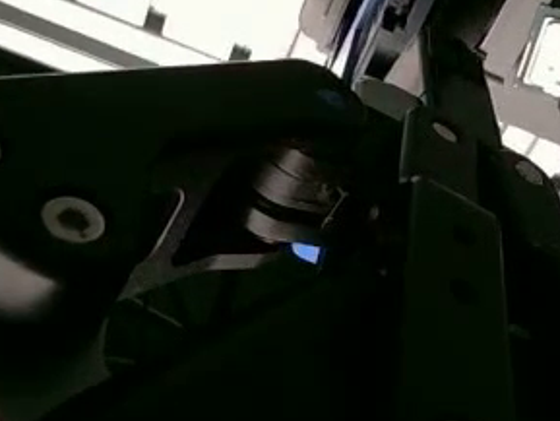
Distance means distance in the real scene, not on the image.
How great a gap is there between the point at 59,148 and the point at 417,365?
4.3 cm

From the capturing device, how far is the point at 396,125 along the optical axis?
127 millimetres

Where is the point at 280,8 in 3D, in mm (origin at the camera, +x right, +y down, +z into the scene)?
(0, -87, 326)

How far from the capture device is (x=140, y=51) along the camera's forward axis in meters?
0.35

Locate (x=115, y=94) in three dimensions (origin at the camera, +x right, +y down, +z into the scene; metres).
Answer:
(-0.020, -0.014, 0.095)

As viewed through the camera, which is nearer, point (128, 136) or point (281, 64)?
point (128, 136)

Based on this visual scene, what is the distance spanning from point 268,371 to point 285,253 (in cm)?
4.2

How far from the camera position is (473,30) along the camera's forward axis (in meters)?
0.16

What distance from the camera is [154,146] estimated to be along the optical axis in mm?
90

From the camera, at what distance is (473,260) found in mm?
89

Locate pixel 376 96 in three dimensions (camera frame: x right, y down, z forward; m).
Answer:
(0.018, -0.021, 0.139)

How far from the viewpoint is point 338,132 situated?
111 millimetres

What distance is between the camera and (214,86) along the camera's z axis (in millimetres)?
105

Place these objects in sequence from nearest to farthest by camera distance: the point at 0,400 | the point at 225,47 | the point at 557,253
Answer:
1. the point at 0,400
2. the point at 557,253
3. the point at 225,47

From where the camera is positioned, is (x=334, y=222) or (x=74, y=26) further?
(x=74, y=26)

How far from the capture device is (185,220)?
0.10 meters

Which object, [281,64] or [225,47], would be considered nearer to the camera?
[281,64]

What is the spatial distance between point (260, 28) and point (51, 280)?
27.5 cm

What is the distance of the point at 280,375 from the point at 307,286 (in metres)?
0.01

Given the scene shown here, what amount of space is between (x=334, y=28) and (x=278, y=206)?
8.54 inches

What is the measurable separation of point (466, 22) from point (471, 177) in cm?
5.6

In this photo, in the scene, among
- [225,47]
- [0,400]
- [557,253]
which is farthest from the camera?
[225,47]

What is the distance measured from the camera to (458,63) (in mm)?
150
